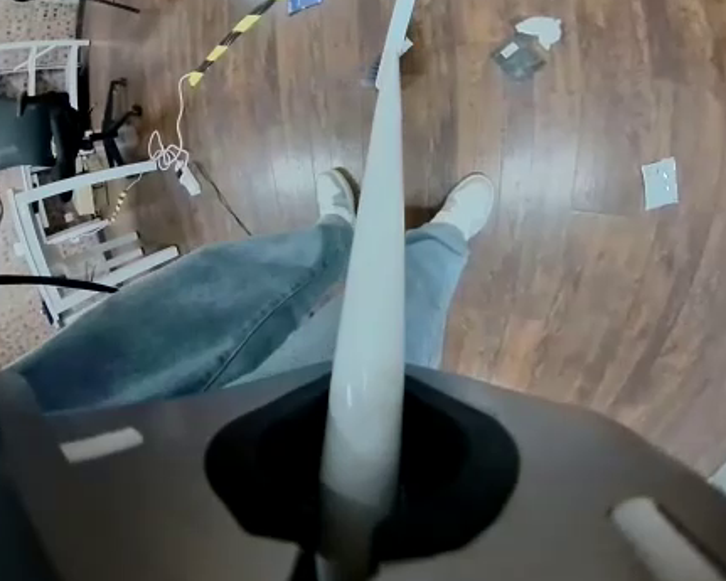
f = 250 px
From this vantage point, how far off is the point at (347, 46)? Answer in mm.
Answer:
438 mm
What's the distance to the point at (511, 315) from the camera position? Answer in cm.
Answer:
63.1 cm
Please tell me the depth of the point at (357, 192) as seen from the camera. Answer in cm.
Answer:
64.1 cm
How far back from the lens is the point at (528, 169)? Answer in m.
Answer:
0.436 m
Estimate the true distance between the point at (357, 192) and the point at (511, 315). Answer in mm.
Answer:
531 mm
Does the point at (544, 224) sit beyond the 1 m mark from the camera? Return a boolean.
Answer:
false
